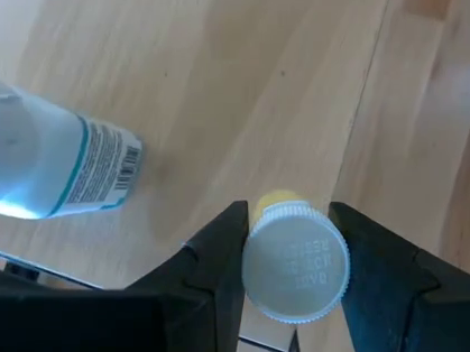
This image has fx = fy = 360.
What's the z-distance of the yellow bottle at pixel (292, 260) from the camera? Report lengths in centimetres. Round it. Answer: about 8 cm
